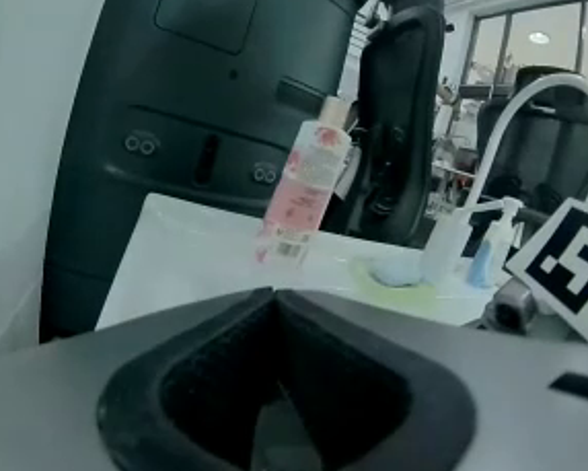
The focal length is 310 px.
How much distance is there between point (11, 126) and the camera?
0.680 feet

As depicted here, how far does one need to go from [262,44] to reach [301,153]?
0.280 meters

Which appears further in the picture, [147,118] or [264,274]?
[147,118]

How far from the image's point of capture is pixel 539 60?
163.81 inches

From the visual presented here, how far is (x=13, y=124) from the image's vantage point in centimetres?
20.9

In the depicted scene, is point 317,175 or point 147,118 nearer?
point 317,175

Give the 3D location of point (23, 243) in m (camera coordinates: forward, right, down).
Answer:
(0.321, -0.334, 0.034)

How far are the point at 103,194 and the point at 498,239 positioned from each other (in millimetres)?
701

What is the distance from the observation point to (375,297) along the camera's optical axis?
415mm

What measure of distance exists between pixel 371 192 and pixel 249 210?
396 millimetres

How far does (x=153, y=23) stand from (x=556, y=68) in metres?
1.297

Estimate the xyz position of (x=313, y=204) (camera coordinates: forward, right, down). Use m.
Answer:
(0.373, 0.024, -0.036)

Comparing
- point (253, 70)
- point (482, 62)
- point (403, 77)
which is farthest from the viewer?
point (482, 62)

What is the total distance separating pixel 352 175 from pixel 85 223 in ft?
2.302

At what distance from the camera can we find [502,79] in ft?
15.888

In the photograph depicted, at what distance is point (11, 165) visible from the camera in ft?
0.766

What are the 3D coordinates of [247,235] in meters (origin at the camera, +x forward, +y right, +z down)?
(0.419, -0.061, 0.001)

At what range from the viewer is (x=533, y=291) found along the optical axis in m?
0.154

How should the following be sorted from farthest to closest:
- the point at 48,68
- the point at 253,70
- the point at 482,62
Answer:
the point at 482,62, the point at 253,70, the point at 48,68

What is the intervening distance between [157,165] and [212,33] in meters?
0.246

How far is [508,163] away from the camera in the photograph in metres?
1.119

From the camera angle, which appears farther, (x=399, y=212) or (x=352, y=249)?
(x=399, y=212)

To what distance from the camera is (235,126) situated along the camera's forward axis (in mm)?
518
